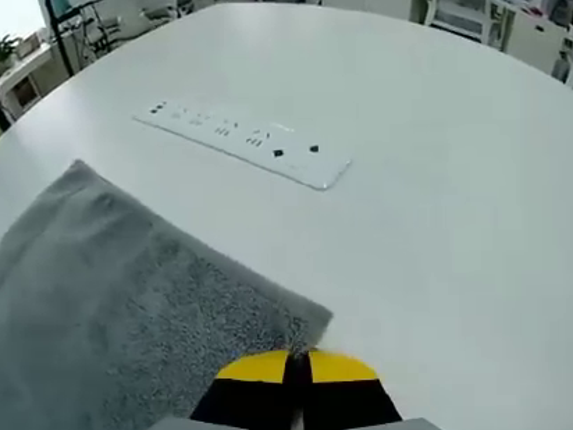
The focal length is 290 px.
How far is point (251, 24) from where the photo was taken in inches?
22.45

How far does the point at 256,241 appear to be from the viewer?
211 millimetres

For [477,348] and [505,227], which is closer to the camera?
[477,348]

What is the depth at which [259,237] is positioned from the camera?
21.3 centimetres

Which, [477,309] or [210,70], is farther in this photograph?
[210,70]

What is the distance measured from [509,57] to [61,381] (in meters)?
0.878

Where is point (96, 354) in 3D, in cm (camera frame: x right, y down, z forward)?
(-12.3, 8.9, 14.5)

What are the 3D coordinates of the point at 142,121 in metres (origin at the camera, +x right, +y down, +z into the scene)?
(-0.187, -0.121, 0.337)

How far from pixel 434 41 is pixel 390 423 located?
64.9 cm

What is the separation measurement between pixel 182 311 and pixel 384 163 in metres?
0.204

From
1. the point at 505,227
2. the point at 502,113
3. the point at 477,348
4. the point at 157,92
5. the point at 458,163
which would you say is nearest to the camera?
the point at 477,348

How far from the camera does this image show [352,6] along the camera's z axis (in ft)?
6.391

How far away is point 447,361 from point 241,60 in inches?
18.50

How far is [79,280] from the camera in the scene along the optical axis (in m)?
0.178

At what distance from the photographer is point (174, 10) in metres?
2.467

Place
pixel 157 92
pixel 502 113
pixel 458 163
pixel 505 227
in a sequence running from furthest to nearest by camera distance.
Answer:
pixel 157 92 > pixel 502 113 > pixel 458 163 > pixel 505 227

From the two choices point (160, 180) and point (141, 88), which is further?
point (141, 88)

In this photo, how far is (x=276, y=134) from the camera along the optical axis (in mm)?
288

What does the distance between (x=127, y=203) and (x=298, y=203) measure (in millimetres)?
145

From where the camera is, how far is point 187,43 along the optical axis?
52.7cm

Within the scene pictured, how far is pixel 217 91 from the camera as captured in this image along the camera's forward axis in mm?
360

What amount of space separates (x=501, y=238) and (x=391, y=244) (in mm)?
100

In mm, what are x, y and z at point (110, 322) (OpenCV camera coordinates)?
(-117, 70, 160)
